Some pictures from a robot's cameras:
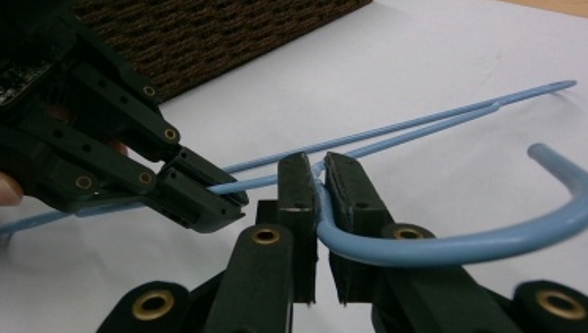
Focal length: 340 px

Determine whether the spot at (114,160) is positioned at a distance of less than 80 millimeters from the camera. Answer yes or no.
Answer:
No
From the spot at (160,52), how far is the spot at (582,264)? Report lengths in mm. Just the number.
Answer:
306
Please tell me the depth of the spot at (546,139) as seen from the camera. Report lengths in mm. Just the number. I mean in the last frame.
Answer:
215
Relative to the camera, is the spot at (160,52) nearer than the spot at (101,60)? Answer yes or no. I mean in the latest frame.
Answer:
No
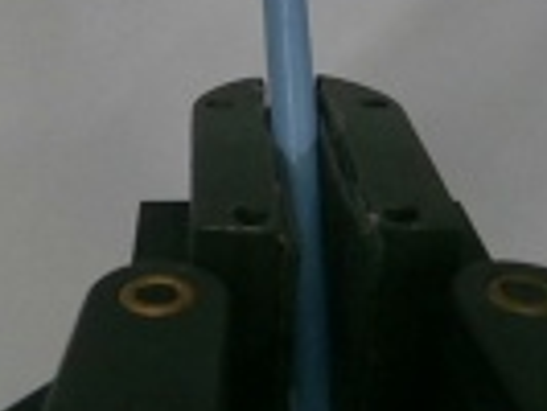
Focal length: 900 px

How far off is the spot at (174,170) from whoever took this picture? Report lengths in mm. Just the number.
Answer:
143
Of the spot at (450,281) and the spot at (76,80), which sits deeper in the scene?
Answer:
spot at (76,80)
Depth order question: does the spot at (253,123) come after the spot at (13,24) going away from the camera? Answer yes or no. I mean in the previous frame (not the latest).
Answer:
Yes
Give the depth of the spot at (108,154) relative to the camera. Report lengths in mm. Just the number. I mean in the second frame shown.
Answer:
143
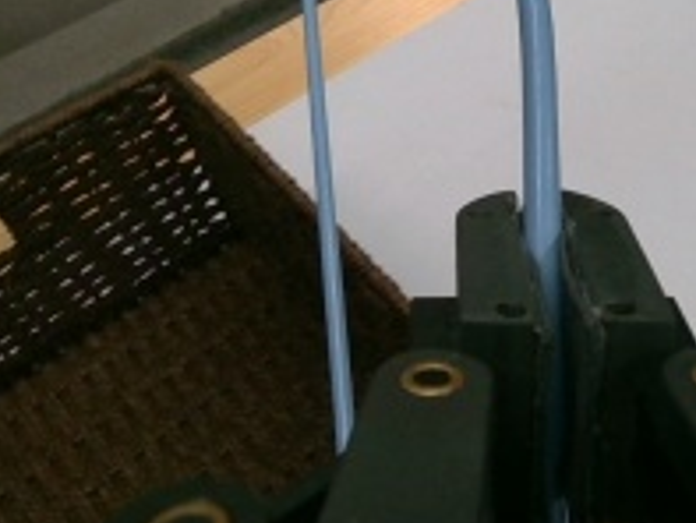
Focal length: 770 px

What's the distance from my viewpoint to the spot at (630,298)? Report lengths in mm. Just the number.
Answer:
77
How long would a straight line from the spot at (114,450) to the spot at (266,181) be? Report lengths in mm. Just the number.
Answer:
151
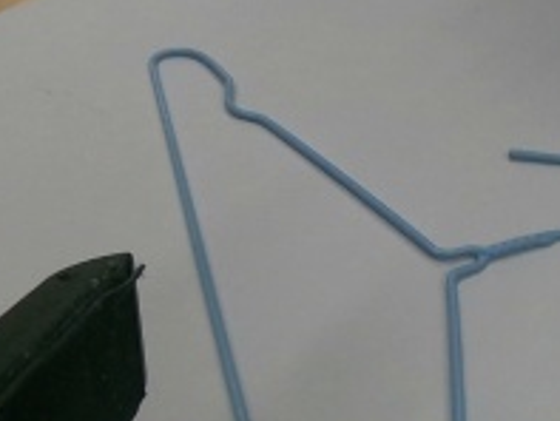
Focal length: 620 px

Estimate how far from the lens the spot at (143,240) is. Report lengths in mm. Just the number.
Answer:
284
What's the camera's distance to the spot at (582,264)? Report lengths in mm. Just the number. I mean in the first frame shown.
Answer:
160
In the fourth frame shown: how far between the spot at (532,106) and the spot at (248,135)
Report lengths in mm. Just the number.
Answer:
153
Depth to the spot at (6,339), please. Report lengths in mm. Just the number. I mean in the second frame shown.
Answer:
135
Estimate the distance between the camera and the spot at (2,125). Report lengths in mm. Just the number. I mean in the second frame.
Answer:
143
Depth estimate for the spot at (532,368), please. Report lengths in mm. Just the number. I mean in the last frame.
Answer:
225
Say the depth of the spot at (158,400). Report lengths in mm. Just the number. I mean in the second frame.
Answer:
58
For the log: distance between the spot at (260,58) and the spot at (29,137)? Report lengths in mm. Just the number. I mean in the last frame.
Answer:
134
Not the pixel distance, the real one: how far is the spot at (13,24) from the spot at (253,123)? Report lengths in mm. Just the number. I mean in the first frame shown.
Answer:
179
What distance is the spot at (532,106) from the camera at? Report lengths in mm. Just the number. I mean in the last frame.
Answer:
325
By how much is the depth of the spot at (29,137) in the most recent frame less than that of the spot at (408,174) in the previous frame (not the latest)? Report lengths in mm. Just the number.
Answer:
101
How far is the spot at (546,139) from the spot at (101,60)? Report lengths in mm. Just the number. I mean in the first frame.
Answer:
251
